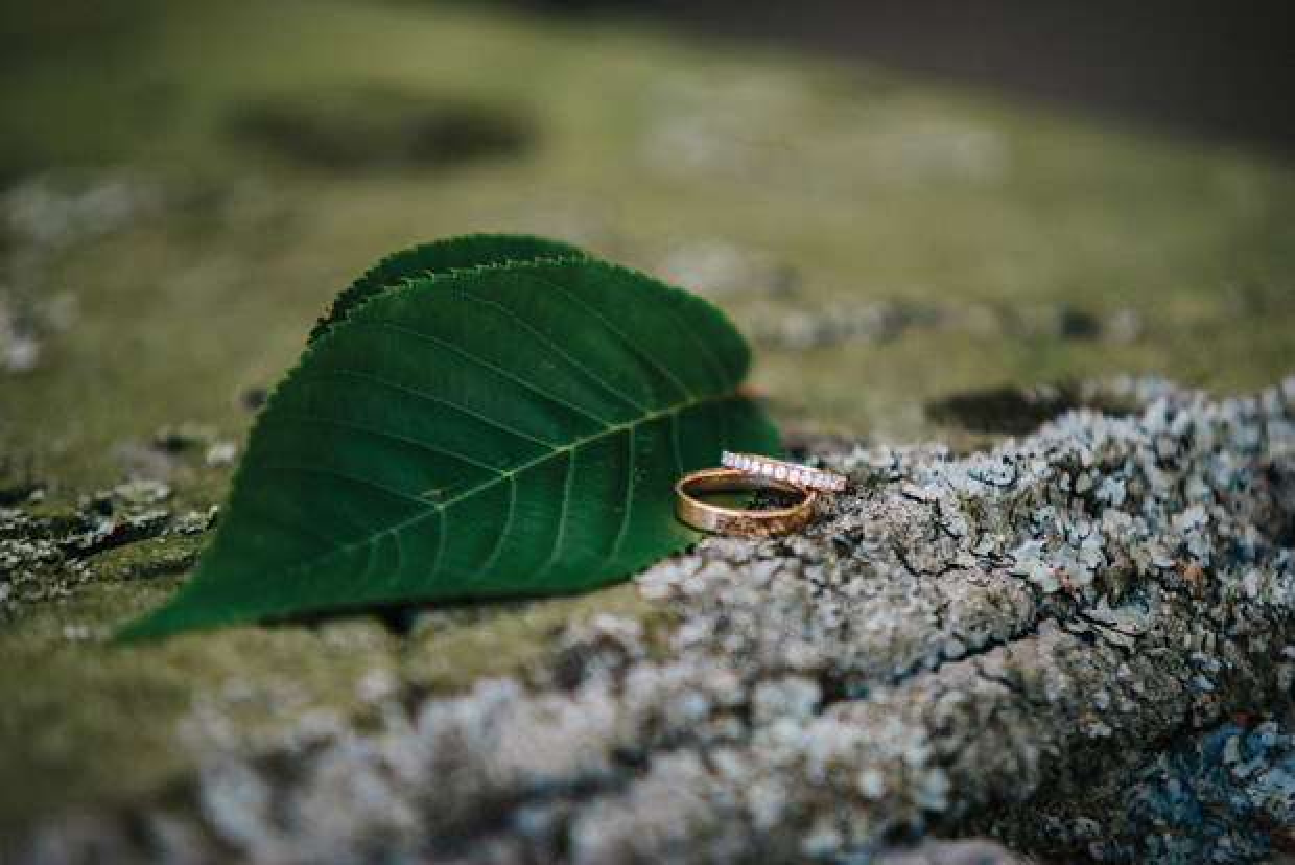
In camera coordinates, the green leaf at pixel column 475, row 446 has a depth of 6 in.
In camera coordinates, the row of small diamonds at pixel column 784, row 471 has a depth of 7 in.
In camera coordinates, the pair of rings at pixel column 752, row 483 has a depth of 7 in.
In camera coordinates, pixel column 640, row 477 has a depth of 6 in.
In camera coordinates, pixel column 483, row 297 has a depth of 6 in.
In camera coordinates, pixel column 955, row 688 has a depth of 6 in.
